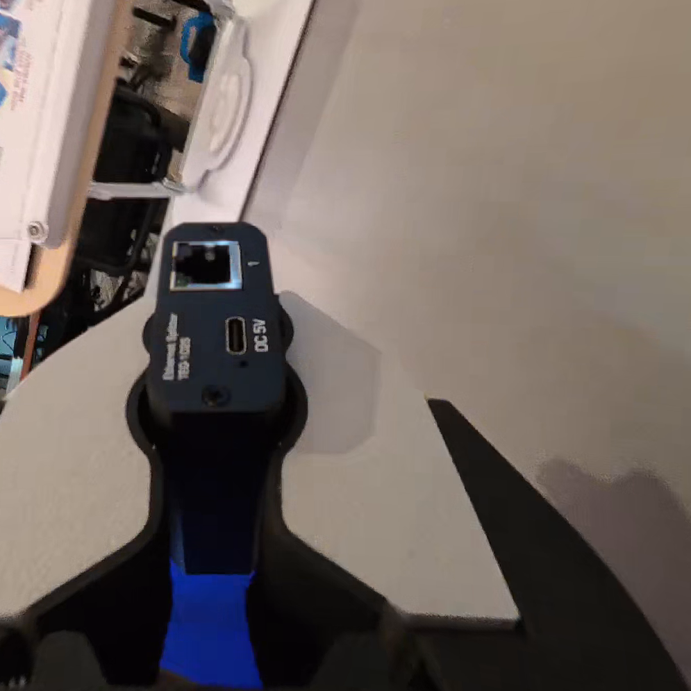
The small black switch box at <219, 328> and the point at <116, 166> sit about 1724 millimetres from each other.
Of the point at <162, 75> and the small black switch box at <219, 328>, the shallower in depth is the small black switch box at <219, 328>.
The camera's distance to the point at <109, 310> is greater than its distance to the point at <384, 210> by 2632 millimetres.
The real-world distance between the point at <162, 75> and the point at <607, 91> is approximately 4009 millimetres.
